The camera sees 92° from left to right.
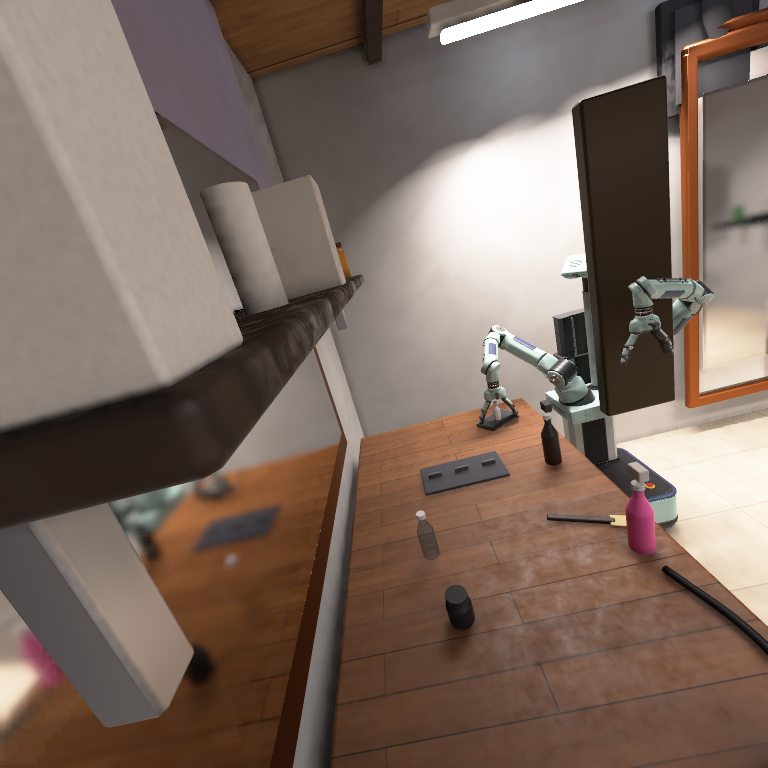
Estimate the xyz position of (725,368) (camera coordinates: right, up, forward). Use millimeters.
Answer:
(2458, 112, 2680)

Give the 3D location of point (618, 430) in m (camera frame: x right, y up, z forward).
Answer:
(1.838, -0.364, 2.918)

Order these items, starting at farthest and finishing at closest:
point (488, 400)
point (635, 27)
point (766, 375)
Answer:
point (766, 375) → point (635, 27) → point (488, 400)

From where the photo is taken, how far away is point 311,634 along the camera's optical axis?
949 mm

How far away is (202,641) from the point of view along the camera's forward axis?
562 mm

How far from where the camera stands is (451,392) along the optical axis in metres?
2.799

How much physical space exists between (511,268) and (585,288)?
68.1 centimetres

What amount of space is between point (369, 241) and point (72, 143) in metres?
2.505

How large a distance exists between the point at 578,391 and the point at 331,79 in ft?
7.452

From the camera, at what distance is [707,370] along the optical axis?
268.3 cm

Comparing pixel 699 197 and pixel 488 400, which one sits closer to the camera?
pixel 488 400

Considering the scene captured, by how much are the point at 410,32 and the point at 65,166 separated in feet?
9.209

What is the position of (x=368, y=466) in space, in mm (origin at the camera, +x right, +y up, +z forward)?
(-80, -425, 1918)

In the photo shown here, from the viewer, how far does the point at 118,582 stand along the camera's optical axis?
20.4cm

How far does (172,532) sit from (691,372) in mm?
3284

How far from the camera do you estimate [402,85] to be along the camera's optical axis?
86.64 inches

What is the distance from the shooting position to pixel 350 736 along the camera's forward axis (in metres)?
0.826

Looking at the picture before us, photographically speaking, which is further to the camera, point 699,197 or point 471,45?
point 699,197

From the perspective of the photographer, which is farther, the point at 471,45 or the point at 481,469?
the point at 471,45

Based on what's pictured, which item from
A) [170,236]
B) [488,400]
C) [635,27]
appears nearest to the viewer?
[170,236]

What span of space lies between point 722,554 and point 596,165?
198.2 cm

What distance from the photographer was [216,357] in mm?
170

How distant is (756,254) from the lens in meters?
2.430
